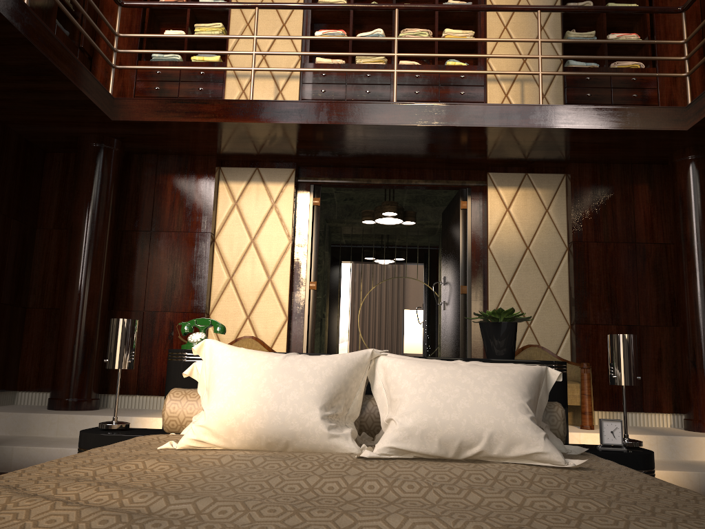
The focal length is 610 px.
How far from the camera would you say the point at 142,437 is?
1831 mm

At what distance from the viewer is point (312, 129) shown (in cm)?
415

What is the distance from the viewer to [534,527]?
91cm

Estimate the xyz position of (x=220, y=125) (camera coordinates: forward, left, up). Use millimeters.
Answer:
(4117, 889, 940)

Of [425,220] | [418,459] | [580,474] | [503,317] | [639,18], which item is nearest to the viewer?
[580,474]

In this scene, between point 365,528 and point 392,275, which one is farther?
point 392,275

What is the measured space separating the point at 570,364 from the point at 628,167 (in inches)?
62.0

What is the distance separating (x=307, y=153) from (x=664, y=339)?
293 cm

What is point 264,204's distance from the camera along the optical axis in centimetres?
473

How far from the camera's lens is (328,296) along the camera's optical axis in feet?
21.4

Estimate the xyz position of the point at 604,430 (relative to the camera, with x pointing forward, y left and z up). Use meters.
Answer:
(2.04, -0.84, -0.55)

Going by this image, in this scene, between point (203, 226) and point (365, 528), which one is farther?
point (203, 226)

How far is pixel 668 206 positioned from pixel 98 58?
4.65m

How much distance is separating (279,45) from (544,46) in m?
2.13

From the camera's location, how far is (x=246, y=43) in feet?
16.3

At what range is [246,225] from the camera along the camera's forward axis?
472cm

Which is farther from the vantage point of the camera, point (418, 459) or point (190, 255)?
point (190, 255)

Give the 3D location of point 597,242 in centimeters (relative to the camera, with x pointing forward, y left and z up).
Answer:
(451, -181, 16)

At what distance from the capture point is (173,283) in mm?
4557

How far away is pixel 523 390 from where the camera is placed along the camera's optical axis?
1.60m

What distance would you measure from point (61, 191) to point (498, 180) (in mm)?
3369

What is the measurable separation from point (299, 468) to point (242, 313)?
3.34m

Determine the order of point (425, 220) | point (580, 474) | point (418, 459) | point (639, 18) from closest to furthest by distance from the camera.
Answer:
1. point (580, 474)
2. point (418, 459)
3. point (639, 18)
4. point (425, 220)
